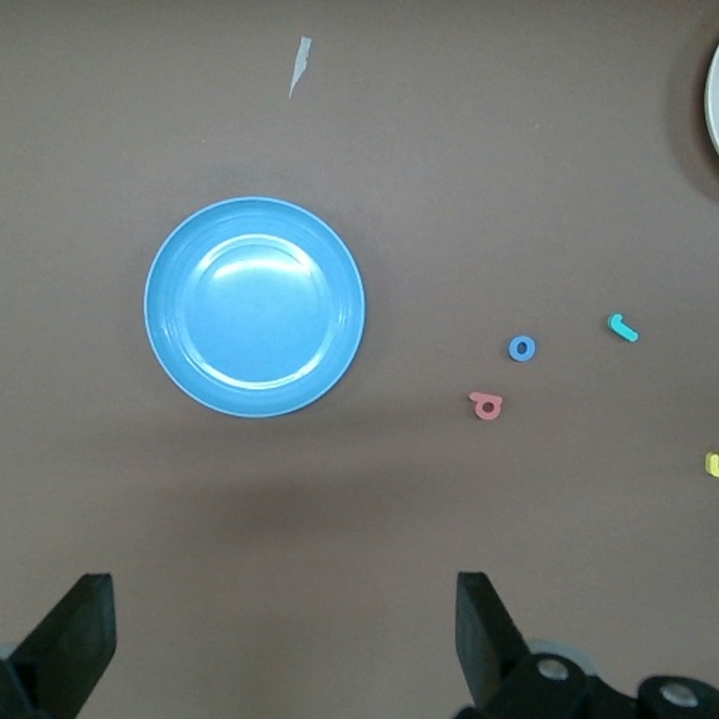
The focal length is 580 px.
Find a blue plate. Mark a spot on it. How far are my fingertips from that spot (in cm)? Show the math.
Where the fingertips would meet: at (287, 585), depth: about 16.4 cm
Blue plate: at (253, 306), depth: about 53.9 cm
Forward = object depth - fingertip depth = 53.9 - 16.4 = 37.5 cm
Right of the fingertips: about -5.4 cm
Down from the fingertips: about -11.8 cm
Distance = sqrt(forward^2 + right^2 + down^2) = sqrt(37.5^2 + (-5.4)^2 + (-11.8)^2) = 39.7 cm
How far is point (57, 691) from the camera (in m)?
0.119
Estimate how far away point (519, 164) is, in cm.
53.9
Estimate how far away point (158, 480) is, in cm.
56.1
